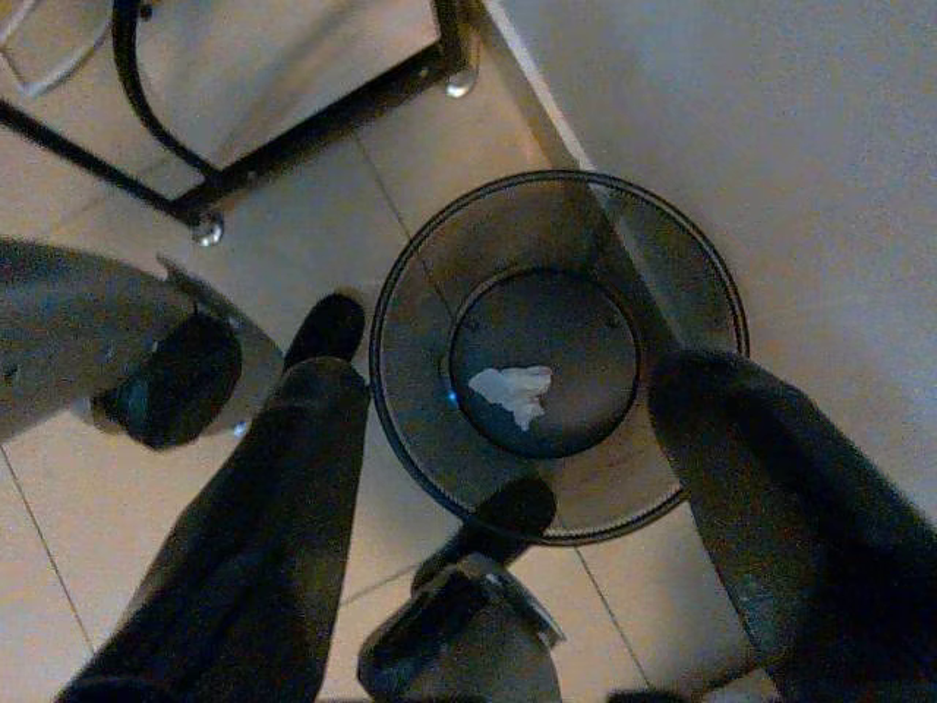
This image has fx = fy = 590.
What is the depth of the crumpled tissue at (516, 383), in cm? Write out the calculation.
Real span ≈ 5.4 cm
Endpoints: (498, 406), (531, 366)
Span in pixels = √((531 - 498)² + (406 - 366)²) = 52 px
Depth = focal length · real span / span in pixels = 590 · 5.4 / 52 = 61.3 cm
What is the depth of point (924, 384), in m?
0.264
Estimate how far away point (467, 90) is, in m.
0.640
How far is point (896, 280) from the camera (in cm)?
25.1
